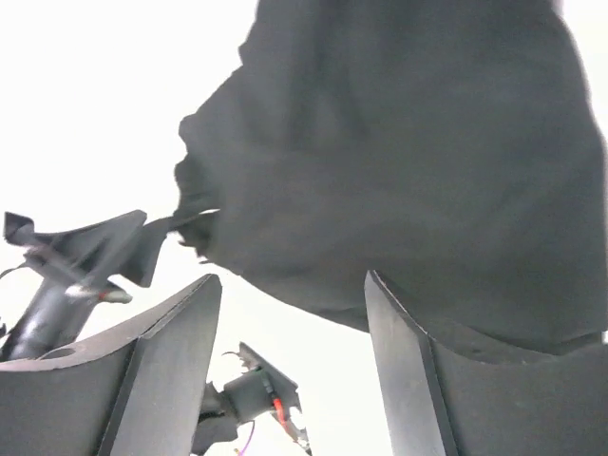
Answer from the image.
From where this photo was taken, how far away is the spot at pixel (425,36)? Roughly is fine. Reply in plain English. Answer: The spot at pixel (425,36) is at a depth of 16 cm.
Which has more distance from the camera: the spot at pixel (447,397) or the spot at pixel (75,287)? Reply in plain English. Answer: Between the spot at pixel (447,397) and the spot at pixel (75,287), the one that lies farther from the camera is the spot at pixel (75,287).
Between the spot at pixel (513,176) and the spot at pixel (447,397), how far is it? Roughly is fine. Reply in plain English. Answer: Going straight from the spot at pixel (447,397) to the spot at pixel (513,176) covers 13 cm.
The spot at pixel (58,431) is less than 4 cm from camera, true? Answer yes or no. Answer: No.
